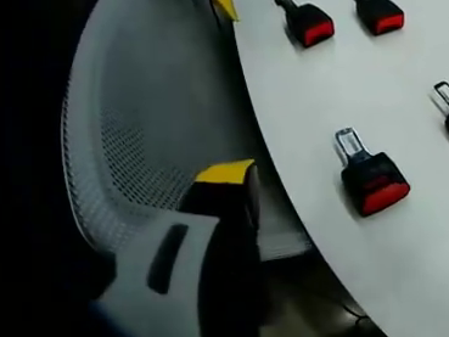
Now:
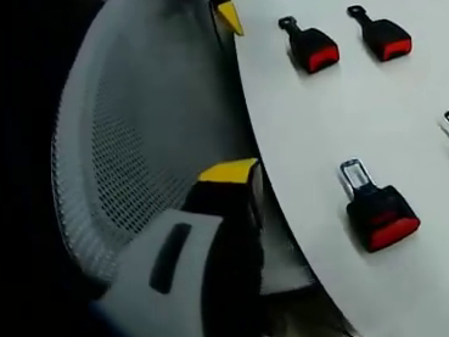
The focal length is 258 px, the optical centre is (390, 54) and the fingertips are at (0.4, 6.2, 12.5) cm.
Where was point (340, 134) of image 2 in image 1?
[334, 104]
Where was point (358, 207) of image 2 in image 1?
[352, 173]
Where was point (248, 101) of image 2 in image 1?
[247, 79]
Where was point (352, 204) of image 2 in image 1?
[346, 171]
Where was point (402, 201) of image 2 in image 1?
[393, 167]
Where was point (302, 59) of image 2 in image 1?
[298, 33]
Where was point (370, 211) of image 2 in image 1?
[363, 177]
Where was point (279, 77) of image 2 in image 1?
[275, 52]
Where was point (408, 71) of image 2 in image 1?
[400, 44]
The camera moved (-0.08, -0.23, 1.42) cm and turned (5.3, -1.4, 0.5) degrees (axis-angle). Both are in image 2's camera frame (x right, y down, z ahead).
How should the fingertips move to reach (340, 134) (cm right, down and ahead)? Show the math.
Same point in image 1: (334, 104)
Lens distortion: small
Without the rotation = (334, 104) rotated by (-5.3, 1.4, -0.5) degrees = (340, 129)
Parallax in y = 129 - 134 = -5 px, too small to triangulate
Depth by eye: about 26.1 cm
Right of the camera: about -5.3 cm
Down from the camera: about 8.5 cm
From the fingertips = (right, down, depth) - fingertips = (-5.3, 8.5, 26.1) - (0.4, 6.2, 12.5) = (-5.7, 2.3, 13.6) cm
If I closed now, would that point be between the fingertips? no
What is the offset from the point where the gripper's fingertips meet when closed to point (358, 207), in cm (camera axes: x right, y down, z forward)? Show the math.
Same point in image 1: (352, 173)
Lens distortion: too large to triangulate
Depth by eye: about 18.4 cm
Right of the camera: about -2.6 cm
Down from the camera: about 12.5 cm
From the fingertips = (right, down, depth) - fingertips = (-2.6, 12.5, 18.4) - (0.4, 6.2, 12.5) = (-3.0, 6.3, 5.9) cm
If I closed now, would that point be between the fingertips? no
